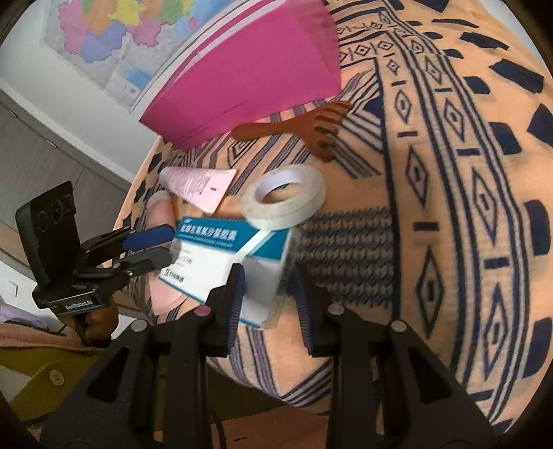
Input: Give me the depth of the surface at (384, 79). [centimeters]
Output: I'd estimate 14.6 centimeters.
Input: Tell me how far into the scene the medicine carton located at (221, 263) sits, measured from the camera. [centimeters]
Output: It's 14.3 centimeters away.
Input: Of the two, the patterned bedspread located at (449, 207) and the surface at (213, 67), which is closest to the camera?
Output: The patterned bedspread located at (449, 207) is in front.
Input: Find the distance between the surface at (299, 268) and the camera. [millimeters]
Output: It's about 112 millimeters away.
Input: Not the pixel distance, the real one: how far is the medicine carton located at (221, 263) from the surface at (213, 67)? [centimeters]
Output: 18.7 centimeters
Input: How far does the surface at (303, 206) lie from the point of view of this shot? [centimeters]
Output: About 12.4 centimeters.
